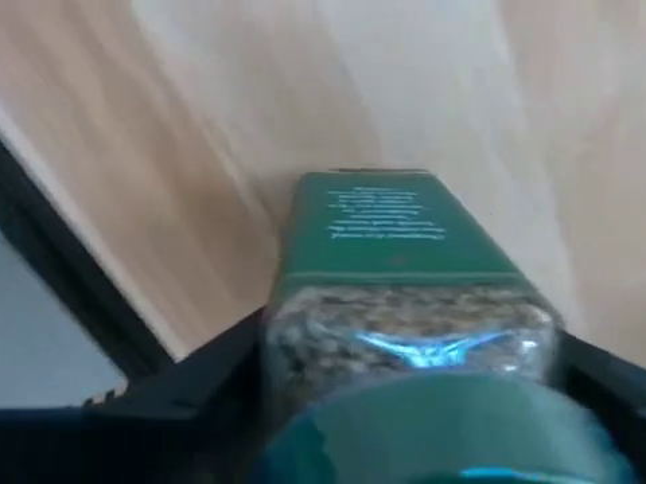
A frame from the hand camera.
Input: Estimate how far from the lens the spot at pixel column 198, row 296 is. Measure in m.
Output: Its depth is about 0.146 m.
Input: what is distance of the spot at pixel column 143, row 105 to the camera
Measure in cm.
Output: It's roughly 12.3 cm from the lens.
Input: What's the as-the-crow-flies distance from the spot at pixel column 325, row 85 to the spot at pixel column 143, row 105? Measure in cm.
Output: Straight line: 5.1 cm.
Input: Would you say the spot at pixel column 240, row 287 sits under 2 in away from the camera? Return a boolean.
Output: false
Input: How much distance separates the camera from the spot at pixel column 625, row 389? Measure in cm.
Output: 6.0 cm.
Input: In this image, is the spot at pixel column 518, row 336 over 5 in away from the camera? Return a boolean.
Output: false
